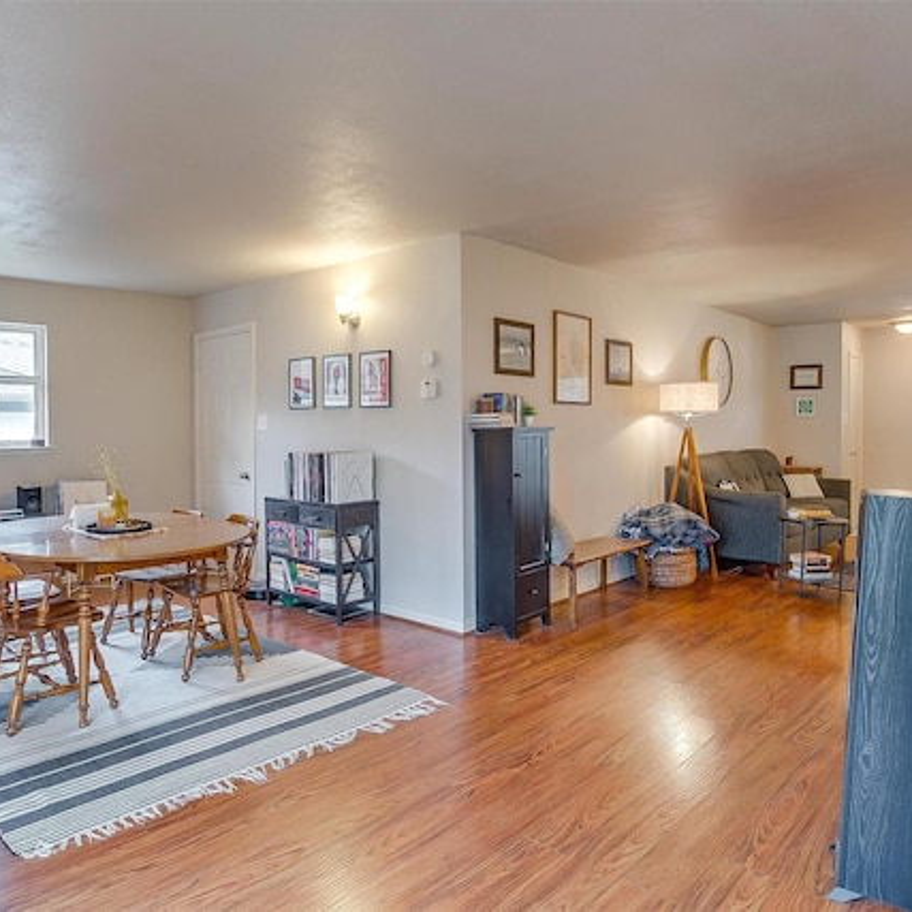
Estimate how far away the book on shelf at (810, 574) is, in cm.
558.2
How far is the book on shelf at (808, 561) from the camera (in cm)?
559.0
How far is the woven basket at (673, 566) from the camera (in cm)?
575.8
